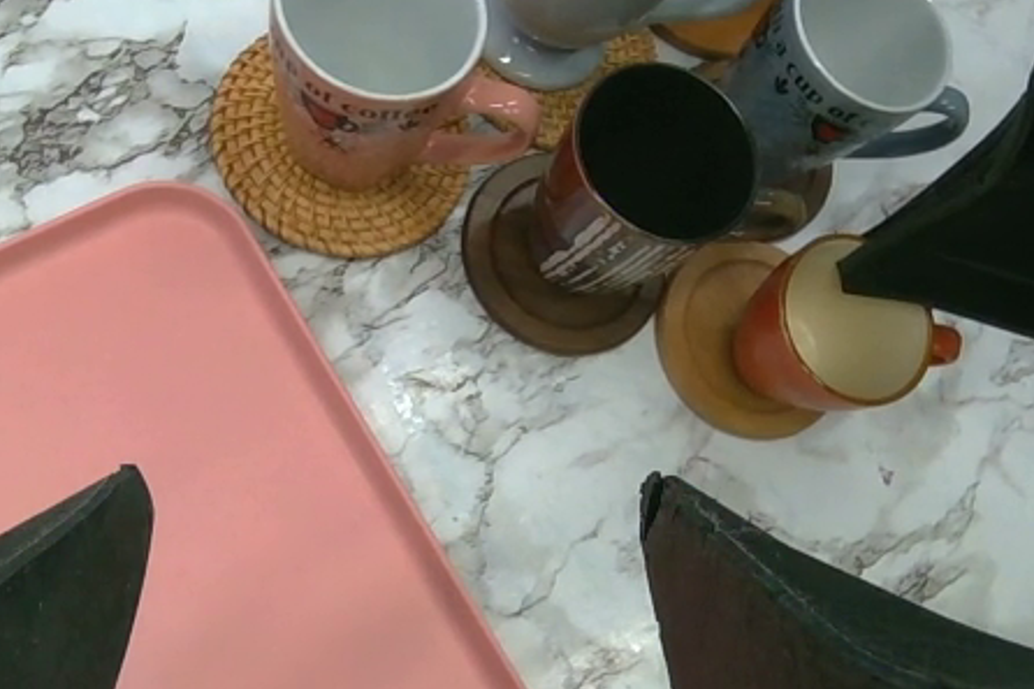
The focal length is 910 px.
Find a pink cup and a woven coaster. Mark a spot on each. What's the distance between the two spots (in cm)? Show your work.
Pink cup: pixel (376, 8), depth: about 31.4 cm
Woven coaster: pixel (330, 221), depth: about 36.1 cm
Difference across the image: about 6.9 cm
Depth difference = 36.1 - 31.4 = 4.7 cm
Straight-line distance = sqrt(difference across the image^2 + depth difference^2) = sqrt(6.9^2 + 4.7^2) = 8.3 cm
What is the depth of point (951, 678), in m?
0.069
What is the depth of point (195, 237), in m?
0.349
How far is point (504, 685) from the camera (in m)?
0.333
